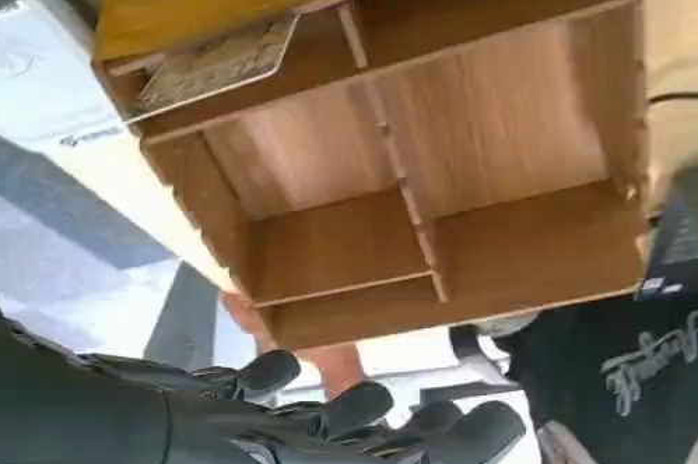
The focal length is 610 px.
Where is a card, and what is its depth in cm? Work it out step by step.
Pixel: (217, 62)
Endpoints: (140, 92), (289, 40)
Size in pixels = sqrt((289 - 140)^2 + (92 - 40)^2) = 158 px
True size ≈ 5.4 cm
Distance = focal length * true size / size in pixels = 610 * 5.4 / 158 = 20.8 cm
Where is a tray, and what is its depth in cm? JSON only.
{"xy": [428, 130], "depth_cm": 29.9}
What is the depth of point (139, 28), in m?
0.237
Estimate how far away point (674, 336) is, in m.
0.686
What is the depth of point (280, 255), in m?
0.324
